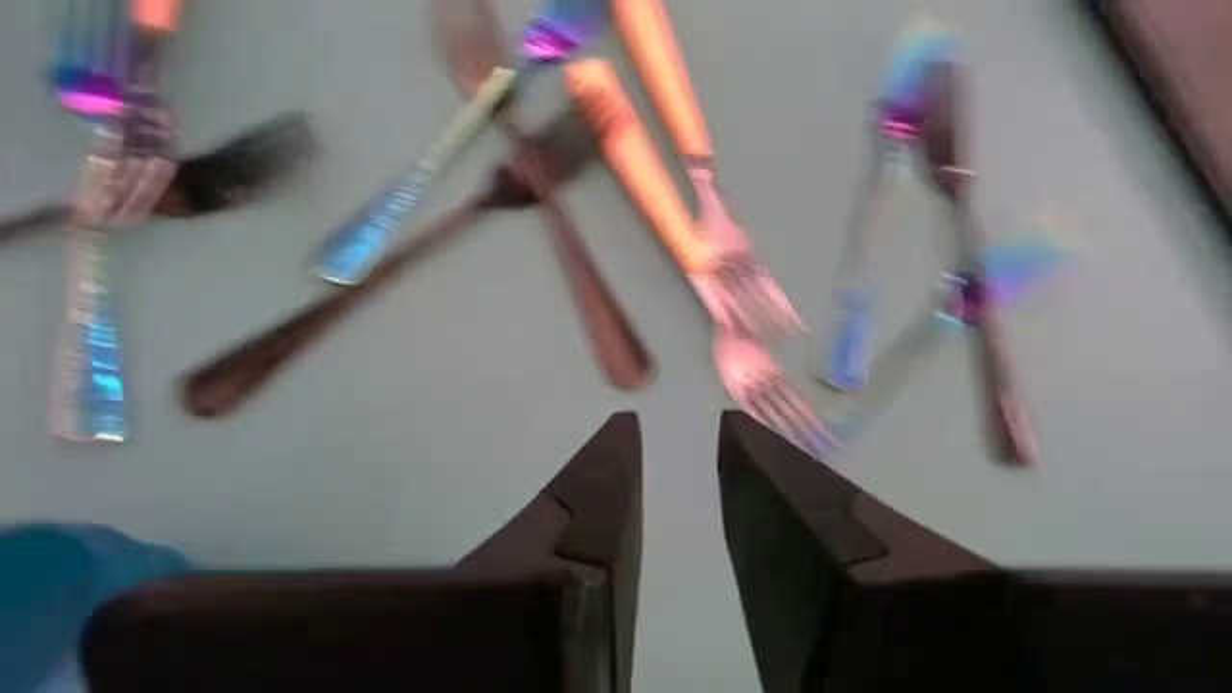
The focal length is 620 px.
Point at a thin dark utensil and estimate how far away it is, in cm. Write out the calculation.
Location: (220, 385)
Edge pixels: (187, 410), (586, 132)
Span in pixels = √((586 - 187)² + (410 - 132)²) = 486 px
True span ≈ 19.8 cm
Depth = focal length × true span / span in pixels = 620 × 19.8 / 486 = 25.3 cm
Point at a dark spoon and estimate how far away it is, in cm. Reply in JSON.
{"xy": [1011, 436], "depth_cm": 29.6}
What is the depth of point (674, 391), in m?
0.267
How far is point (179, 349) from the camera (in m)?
0.231
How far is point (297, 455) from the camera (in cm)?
23.0
